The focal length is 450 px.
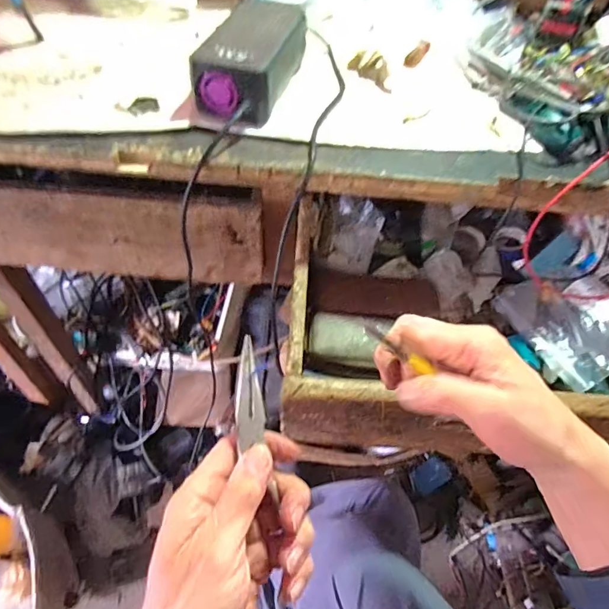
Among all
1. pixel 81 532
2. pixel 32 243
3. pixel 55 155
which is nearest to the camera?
pixel 55 155

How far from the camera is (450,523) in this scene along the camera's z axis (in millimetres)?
1011

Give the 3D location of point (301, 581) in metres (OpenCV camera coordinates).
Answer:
(-0.002, 0.163, 0.269)

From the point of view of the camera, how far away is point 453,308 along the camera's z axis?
558 mm

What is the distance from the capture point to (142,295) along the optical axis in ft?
2.968

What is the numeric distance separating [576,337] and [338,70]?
1.346ft

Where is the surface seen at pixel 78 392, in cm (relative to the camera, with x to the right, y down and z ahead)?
(-47.7, 18.4, 94.6)

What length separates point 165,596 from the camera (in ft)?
0.751

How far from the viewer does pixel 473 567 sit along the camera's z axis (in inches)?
37.62

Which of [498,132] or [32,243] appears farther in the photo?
[32,243]

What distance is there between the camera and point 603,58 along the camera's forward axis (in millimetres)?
564

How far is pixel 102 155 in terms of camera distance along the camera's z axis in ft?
1.389

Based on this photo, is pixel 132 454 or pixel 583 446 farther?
pixel 132 454

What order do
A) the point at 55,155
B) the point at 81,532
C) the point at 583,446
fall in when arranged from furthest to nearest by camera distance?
1. the point at 81,532
2. the point at 55,155
3. the point at 583,446

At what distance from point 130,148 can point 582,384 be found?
1.662 ft

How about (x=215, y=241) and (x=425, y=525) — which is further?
(x=425, y=525)

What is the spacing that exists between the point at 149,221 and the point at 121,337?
0.472 metres

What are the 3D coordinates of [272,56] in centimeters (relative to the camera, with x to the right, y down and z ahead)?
(-3.2, -24.2, 43.5)

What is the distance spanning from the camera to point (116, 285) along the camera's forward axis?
2.981ft

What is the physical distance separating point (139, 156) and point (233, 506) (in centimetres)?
33.5

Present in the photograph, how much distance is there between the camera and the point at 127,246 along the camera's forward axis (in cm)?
55.1

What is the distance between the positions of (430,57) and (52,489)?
1.031m

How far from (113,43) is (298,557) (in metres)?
0.603
